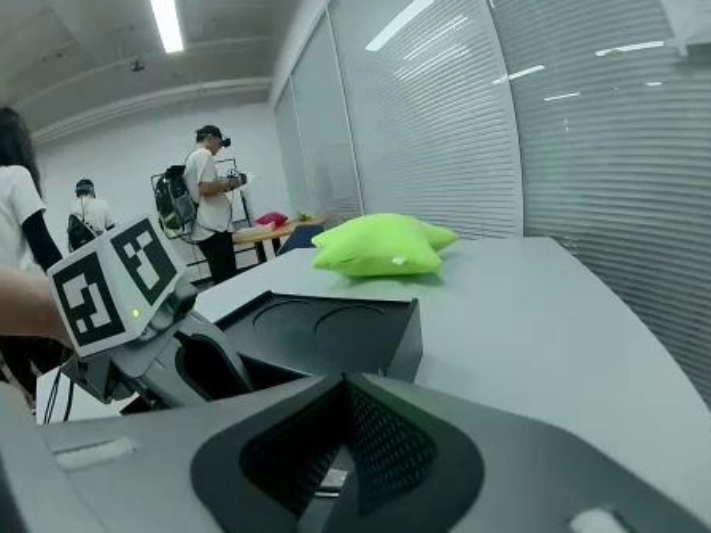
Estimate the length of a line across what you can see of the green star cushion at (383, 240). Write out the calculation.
Real size ≈ 14.2 cm
Edge pixels: (383, 213), (385, 274)
Apparent size = √((385 − 383)² + (274 − 213)²) = 61 px
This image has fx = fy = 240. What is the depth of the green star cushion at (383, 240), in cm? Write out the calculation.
Distance = focal length × real size ÷ apparent size = 240 × 14.2 ÷ 61 = 55.9 cm
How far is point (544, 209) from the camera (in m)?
0.628
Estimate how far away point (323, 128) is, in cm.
179.4
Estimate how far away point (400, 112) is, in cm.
104.8
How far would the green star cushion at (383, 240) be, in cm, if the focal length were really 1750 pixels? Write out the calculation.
Distance = focal length × real size ÷ apparent size = 1750 × 14.2 ÷ 61 = 407.4 cm
